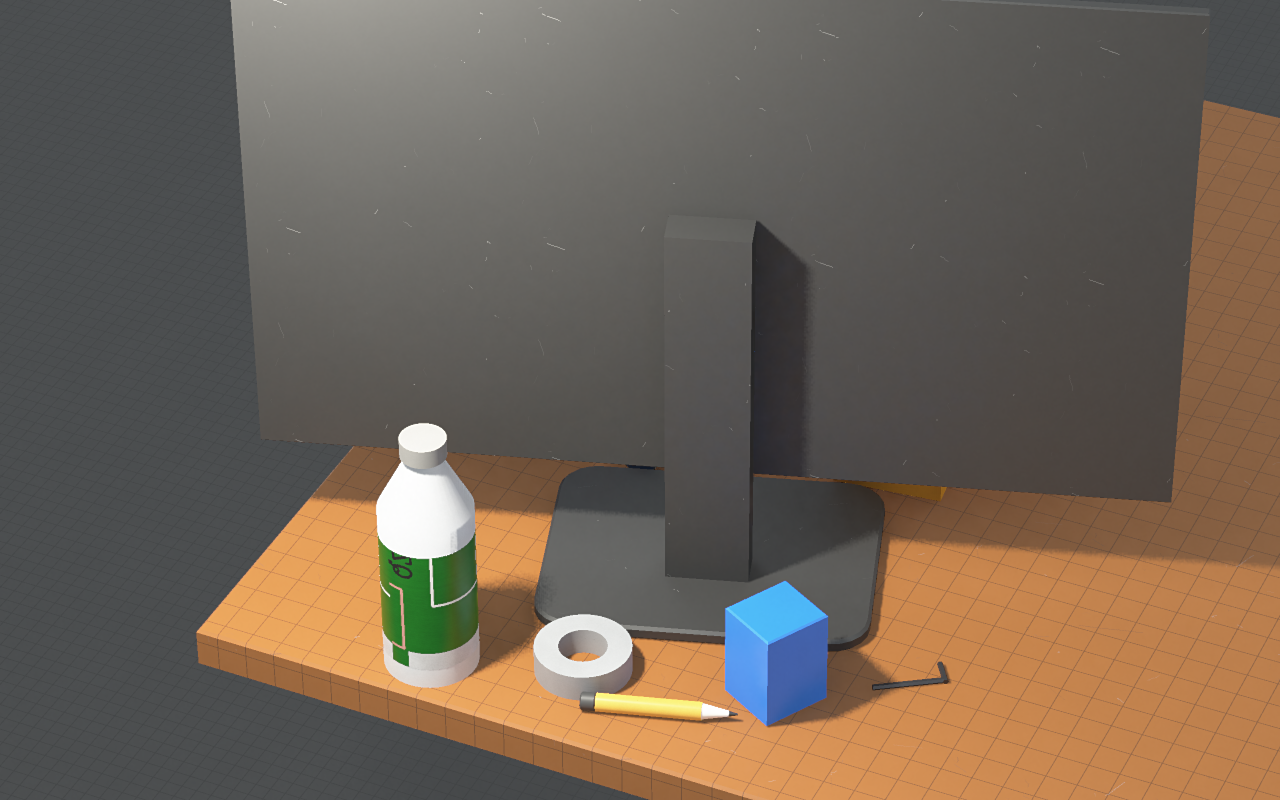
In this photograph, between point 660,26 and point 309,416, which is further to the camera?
point 309,416

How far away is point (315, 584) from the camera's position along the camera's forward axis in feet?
9.923

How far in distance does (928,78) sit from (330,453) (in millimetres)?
1603

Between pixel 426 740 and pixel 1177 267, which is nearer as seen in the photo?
pixel 1177 267

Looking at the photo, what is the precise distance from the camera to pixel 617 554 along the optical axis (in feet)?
9.948

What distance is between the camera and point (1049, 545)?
10.017ft

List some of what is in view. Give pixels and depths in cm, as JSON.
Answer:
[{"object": "block", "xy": [776, 653], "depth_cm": 287.5}]

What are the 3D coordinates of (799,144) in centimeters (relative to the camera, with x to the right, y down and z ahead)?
(9.8, -15.7, 283.1)

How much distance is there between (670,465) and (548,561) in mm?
123

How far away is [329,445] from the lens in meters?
4.316

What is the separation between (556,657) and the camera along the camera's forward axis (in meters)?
2.933

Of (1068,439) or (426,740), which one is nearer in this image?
(1068,439)

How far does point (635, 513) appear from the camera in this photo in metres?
3.067

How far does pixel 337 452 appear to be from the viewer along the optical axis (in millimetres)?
4307

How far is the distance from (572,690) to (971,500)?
0.336 meters

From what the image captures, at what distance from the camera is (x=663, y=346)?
9.630ft

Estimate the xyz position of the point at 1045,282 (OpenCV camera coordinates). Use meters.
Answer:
(0.253, -0.073, 2.870)

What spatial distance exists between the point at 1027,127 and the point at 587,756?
48.4 centimetres
